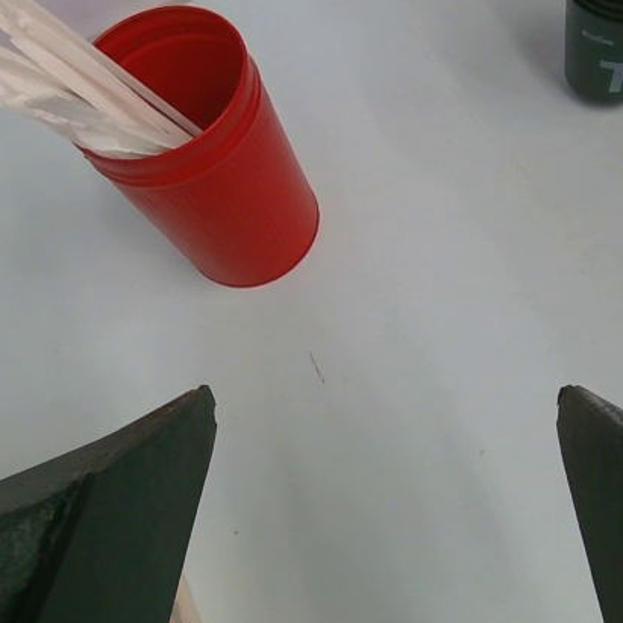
> Give the straight-line distance between the red cup seen at x=228, y=196 and the tool tip. Tell me briefly.
Close to 22.8 centimetres.
